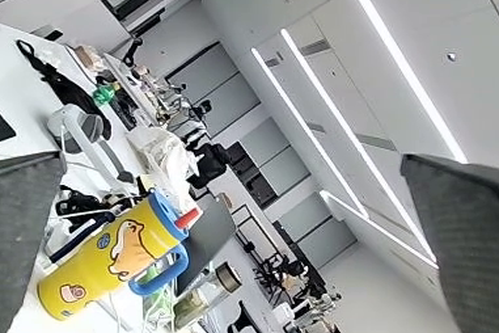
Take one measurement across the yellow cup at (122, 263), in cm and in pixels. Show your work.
True span ≈ 21.0 cm
Opposite edges: (52, 316), (176, 224)
Apparent span = sqrt((176 - 52)^2 + (316 - 224)^2) = 154 px
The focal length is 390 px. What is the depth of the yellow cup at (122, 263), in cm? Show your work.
Distance from the camera = focal length * true span / apparent span = 390 * 21.0 / 154 = 53.2 cm
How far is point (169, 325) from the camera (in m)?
0.846
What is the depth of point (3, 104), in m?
0.860
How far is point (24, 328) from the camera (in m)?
0.483
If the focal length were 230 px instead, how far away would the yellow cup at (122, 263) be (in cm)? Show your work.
Distance from the camera = focal length * true span / apparent span = 230 * 21.0 / 154 = 31.4 cm
